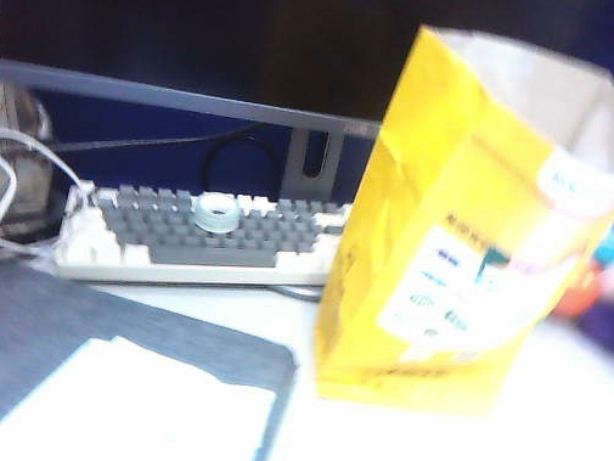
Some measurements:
distance from camera to the keyboard at pixel (139, 234)?
[A] 20 in
[B] 32 in
=> [A] 20 in
how far is it the yellow paper bag at pixel (511, 153) to the keyboard at pixel (139, 234)
[A] 7 in
[B] 14 in
=> [B] 14 in
What's the distance from my viewpoint to the yellow paper bag at pixel (511, 153)?
[A] 18 in
[B] 11 in
[C] 7 in
[D] 4 in
=> [B] 11 in
4.1 in: is the yellow paper bag at pixel (511, 153) wider than that?
[A] No
[B] Yes
=> [B] Yes
How much length does the yellow paper bag at pixel (511, 153) have?
[A] 11 in
[B] 17 in
[C] 27 in
=> [A] 11 in
